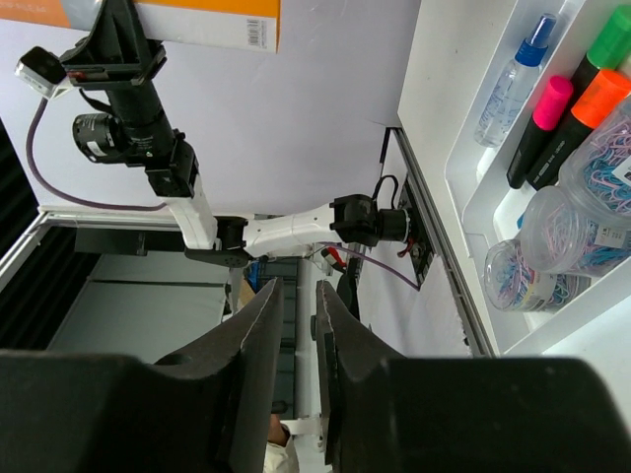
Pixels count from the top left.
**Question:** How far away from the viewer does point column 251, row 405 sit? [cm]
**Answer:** It's about 7.5 centimetres away.

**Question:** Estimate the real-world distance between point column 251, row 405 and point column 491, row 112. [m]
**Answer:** Somewhere around 0.413 metres.

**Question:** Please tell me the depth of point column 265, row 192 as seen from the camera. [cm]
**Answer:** Approximately 107.6 centimetres.

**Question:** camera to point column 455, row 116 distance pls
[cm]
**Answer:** I'd say 56.2 centimetres.

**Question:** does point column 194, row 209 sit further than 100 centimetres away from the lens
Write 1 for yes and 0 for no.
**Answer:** 0

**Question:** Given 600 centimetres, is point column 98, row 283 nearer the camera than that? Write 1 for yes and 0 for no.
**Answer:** 1

